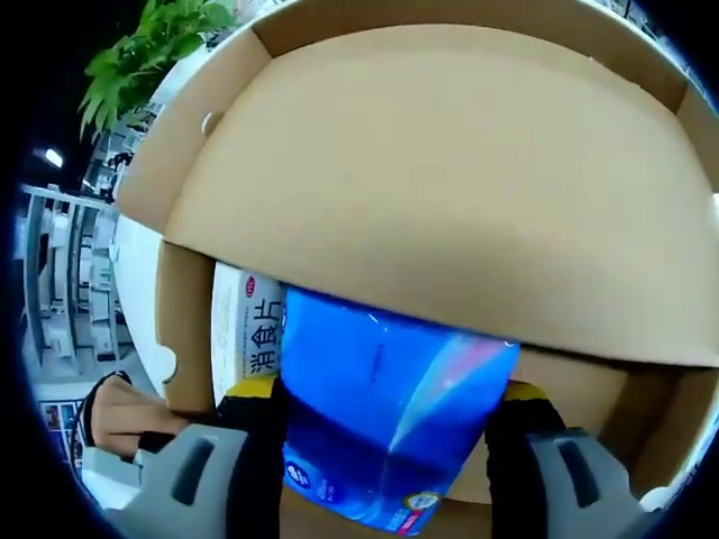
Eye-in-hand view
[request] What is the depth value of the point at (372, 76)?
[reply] 2.7 inches
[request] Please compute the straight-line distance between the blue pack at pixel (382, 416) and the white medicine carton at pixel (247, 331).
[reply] 2.8 inches
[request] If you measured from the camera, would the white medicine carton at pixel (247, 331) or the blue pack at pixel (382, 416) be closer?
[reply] the blue pack
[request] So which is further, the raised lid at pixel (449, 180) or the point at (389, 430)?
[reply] the point at (389, 430)
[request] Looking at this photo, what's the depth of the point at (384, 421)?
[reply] 3.0 inches
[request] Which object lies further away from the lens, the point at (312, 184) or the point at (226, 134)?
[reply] the point at (226, 134)
